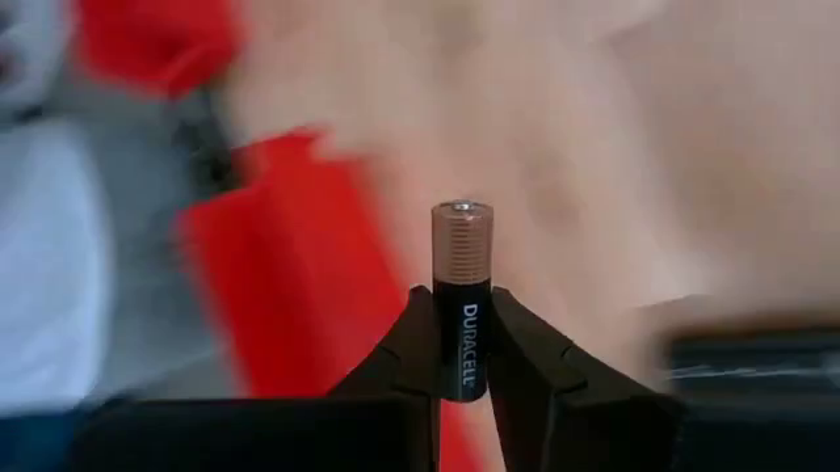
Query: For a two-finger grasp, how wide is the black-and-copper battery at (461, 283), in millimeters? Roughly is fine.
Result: About 12mm.
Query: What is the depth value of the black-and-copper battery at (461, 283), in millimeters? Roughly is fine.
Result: About 91mm.
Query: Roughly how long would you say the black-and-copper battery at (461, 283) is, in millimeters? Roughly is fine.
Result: About 45mm.
